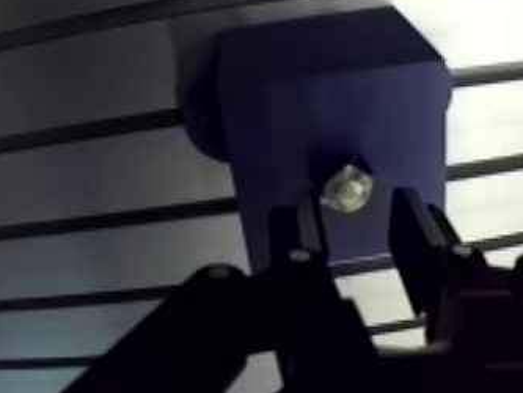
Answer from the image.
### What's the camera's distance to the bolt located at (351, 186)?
20 centimetres

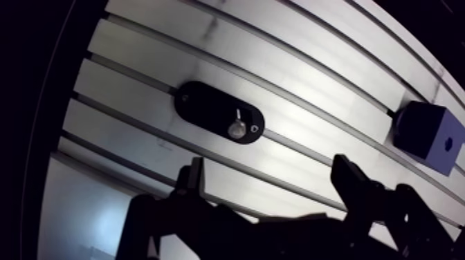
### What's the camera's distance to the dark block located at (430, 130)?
27 centimetres

